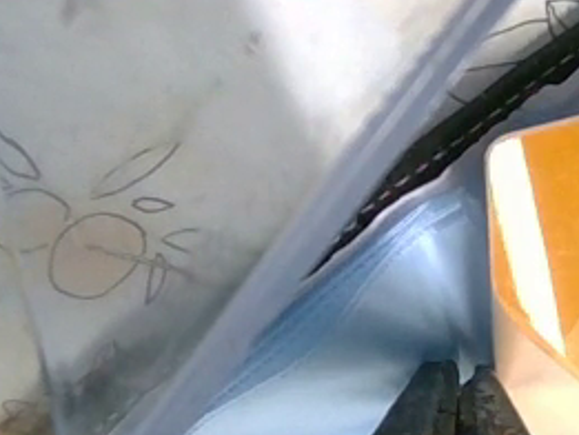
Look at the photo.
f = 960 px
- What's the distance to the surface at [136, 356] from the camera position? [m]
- I'd say 0.131 meters.
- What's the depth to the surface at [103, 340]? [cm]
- Approximately 12.7 centimeters.
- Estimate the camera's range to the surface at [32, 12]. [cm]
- 10.0 centimeters, roughly.
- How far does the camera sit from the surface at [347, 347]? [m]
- Its depth is about 0.138 meters.
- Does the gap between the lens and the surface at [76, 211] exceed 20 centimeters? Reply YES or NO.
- NO.
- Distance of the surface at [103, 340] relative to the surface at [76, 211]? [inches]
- About 0.8 inches, straight-line.
